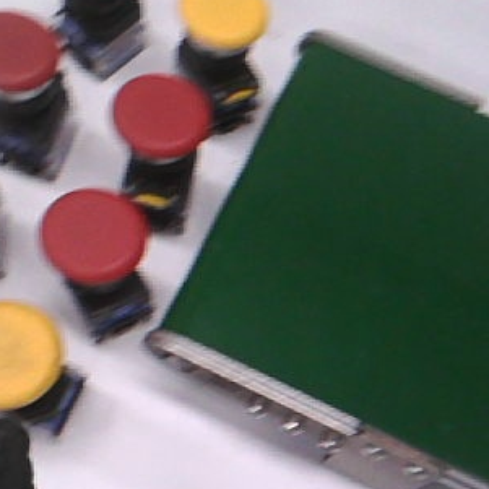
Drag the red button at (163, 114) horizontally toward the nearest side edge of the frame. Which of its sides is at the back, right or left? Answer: Right.
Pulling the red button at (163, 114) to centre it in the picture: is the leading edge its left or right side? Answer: Right.
